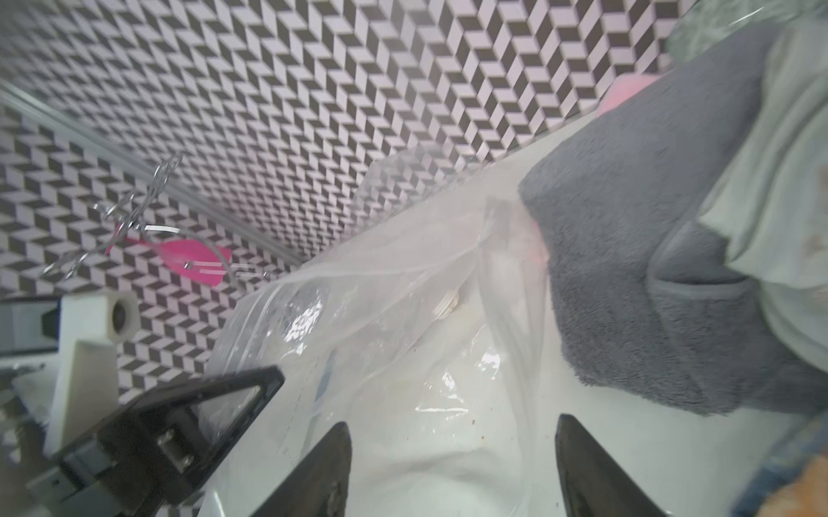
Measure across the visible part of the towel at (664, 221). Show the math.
Real size ≈ 19.7 cm
Edges: (647, 87), (690, 410)
Size in the image = √((690 − 647)² + (410 − 87)²) = 326 px
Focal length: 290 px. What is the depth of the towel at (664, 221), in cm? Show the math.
Depth = focal length × real size / size in the image = 290 × 19.7 / 326 = 17.5 cm
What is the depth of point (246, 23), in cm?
39.0
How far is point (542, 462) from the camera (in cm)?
23.0
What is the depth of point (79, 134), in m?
0.563
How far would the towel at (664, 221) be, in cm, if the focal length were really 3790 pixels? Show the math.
Depth = focal length × real size / size in the image = 3790 × 19.7 / 326 = 229.0 cm
